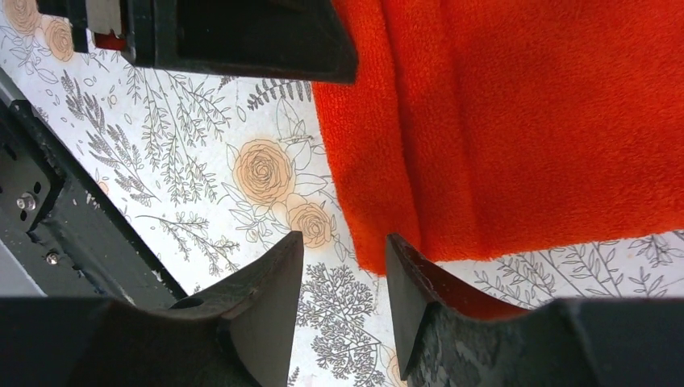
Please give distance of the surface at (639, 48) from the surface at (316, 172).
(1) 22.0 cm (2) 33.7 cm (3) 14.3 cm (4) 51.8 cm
(3)
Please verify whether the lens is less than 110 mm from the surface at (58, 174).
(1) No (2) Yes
(1)
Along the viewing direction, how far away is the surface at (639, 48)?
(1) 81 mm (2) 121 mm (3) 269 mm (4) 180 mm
(2)
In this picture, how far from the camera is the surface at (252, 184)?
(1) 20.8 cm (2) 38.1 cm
(1)
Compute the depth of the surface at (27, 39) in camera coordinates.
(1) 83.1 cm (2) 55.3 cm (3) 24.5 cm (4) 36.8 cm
(3)
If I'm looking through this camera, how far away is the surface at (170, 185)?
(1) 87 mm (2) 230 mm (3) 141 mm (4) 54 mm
(2)
